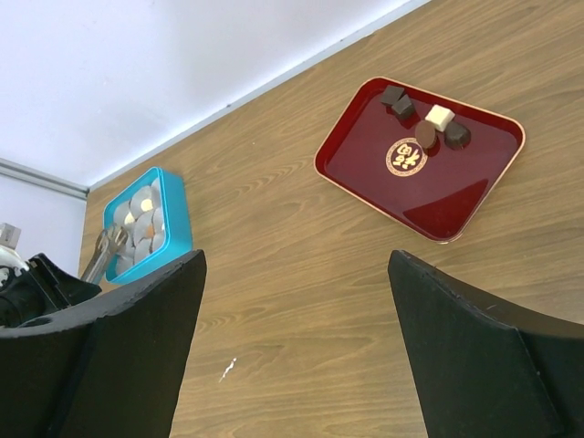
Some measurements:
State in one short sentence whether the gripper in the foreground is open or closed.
The gripper is open.
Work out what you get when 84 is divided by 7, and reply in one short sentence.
84 divided by 7 is 12.
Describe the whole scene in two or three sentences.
A brown surface with a wood grain stretches beneath two dark gripper fingers, with a pale wall behind it. A shiny dark red tray with a gold rim and a round gold emblem holds a few small brown and cream pieces. At the left, a blue container holds round, pale items, and part of another mechanical device reaches in beside it.
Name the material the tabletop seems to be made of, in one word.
Wood
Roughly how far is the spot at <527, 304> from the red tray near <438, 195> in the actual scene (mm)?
138 mm.
